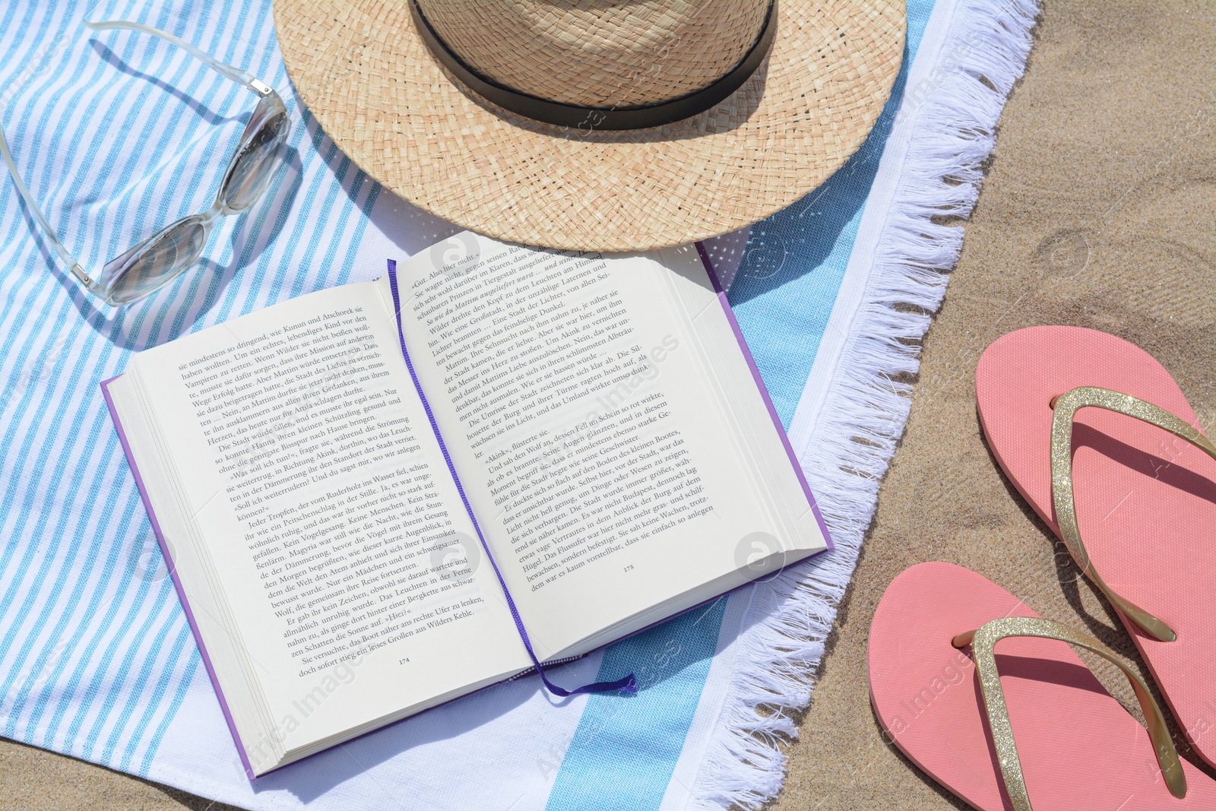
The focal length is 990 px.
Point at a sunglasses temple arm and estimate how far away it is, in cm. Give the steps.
Location: (188, 49)
Edge pixels: (87, 20), (269, 87)
Size in pixels = sqrt((269 - 87)^2 + (87 - 20)^2) = 194 px
Real size: about 9.5 cm
Distance = focal length * real size / size in pixels = 990 * 9.5 / 194 = 48.5 cm
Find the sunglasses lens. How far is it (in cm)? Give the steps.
Location: (254, 163)
Edge pixels: (226, 213), (283, 109)
Size in pixels = sqrt((283 - 226)^2 + (213 - 109)^2) = 119 px
Real size: about 5.7 cm
Distance = focal length * real size / size in pixels = 990 * 5.7 / 119 = 47.4 cm
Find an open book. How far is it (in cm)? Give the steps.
Location: (454, 480)
Edge pixels: (162, 549), (770, 407)
Size in pixels = sqrt((770 - 162)^2 + (549 - 407)^2) = 624 px
Real size: about 27.9 cm
Distance = focal length * real size / size in pixels = 990 * 27.9 / 624 = 44.3 cm
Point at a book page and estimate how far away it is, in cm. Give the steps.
Location: (326, 514)
Edge pixels: (246, 318), (406, 704)
Size in pixels = sqrt((406 - 246)^2 + (704 - 318)^2) = 418 px
Real size: about 18.6 cm
Distance = focal length * real size / size in pixels = 990 * 18.6 / 418 = 44.1 cm
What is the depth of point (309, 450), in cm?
44.2
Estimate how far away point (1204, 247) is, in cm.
51.3
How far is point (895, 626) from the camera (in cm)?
48.2
